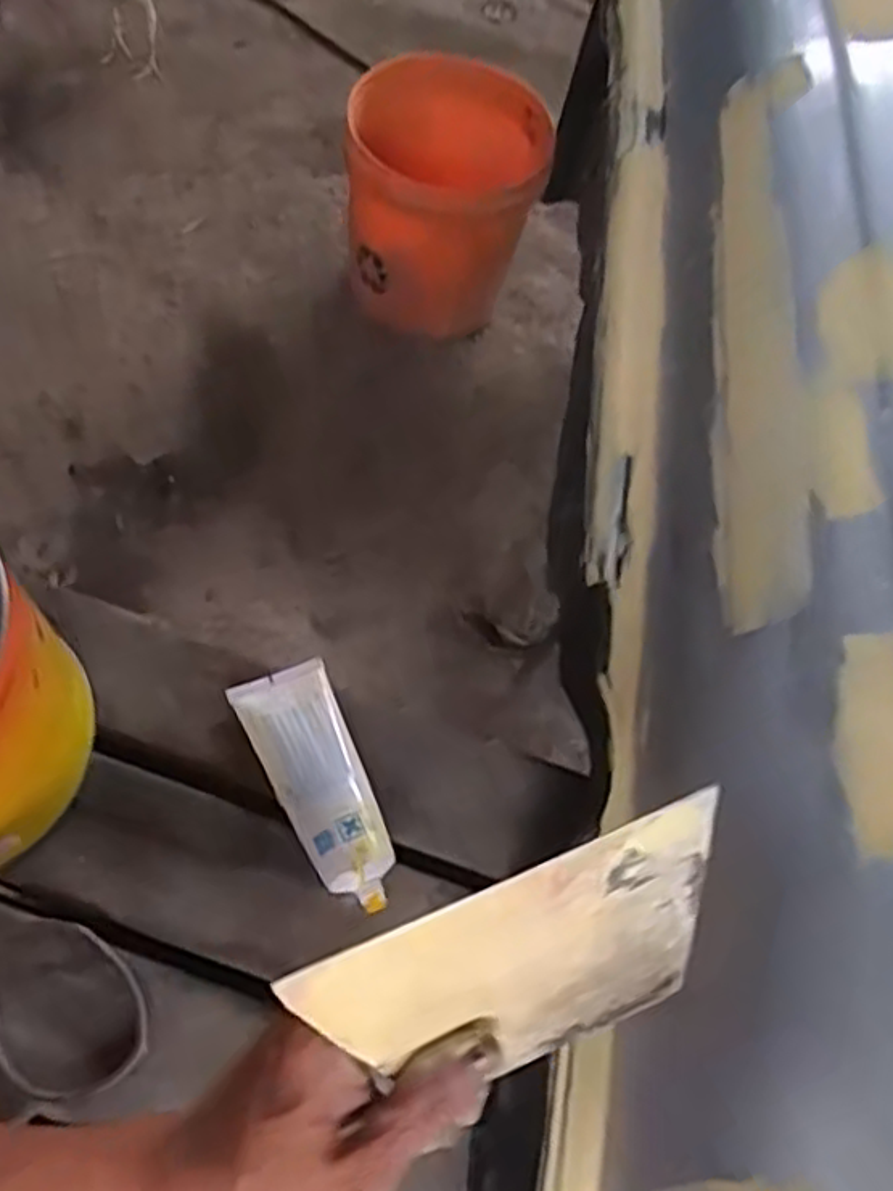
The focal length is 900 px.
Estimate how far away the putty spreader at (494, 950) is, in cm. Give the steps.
Edges: (277, 1001), (718, 804)
Physical size ≈ 15.6 cm
Size in pixels = √((718 - 277)² + (1001 - 804)²) = 483 px
Depth = focal length · physical size / size in pixels = 900 · 15.6 / 483 = 29.1 cm
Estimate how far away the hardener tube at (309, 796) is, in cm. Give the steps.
Edges: (274, 672), (370, 914)
Physical size ≈ 14.0 cm
Size in pixels = √((370 - 274)² + (914 - 672)²) = 260 px
Depth = focal length · physical size / size in pixels = 900 · 14.0 / 260 = 48.5 cm
